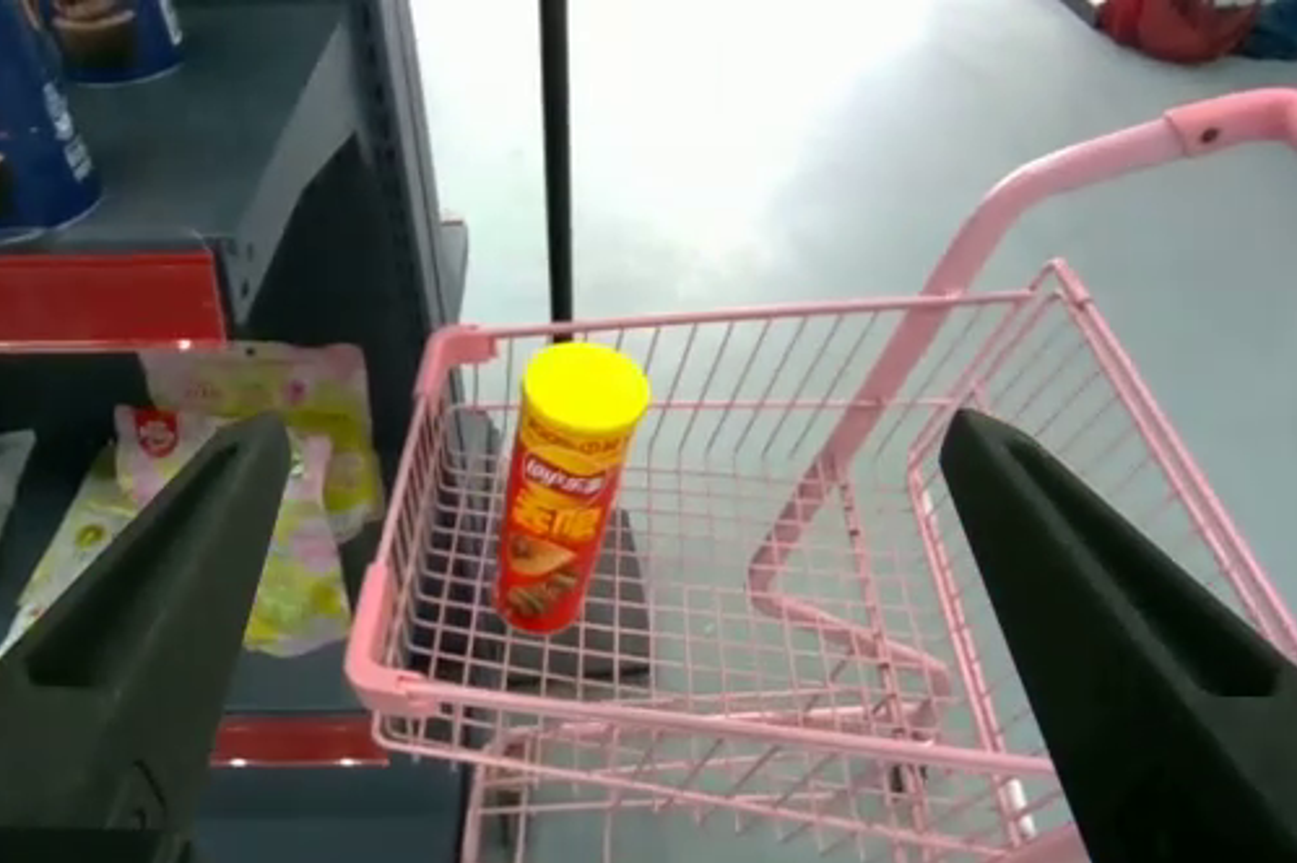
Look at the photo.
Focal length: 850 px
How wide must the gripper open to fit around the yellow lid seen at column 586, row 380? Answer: 6.9cm
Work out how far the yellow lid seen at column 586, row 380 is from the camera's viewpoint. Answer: 46.7cm
